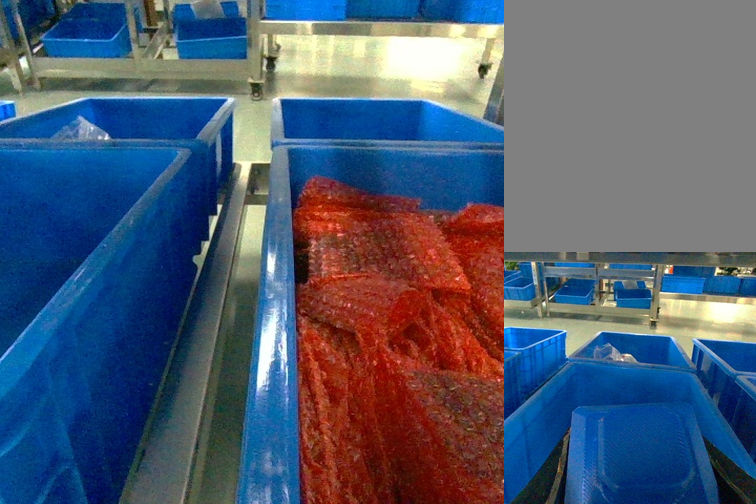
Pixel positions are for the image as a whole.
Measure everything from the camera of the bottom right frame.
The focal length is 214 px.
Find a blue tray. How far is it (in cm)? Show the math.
Location: (639, 453)
Opposite edges: (569, 453), (707, 453)
Size in the image = 707 - 569 = 138 px
Actual size: about 4.4 cm
Distance from the camera = focal length * actual size / size in the image = 214 * 4.4 / 138 = 6.8 cm
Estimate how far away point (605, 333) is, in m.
0.992
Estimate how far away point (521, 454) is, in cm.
31.5
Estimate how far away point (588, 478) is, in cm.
6.1
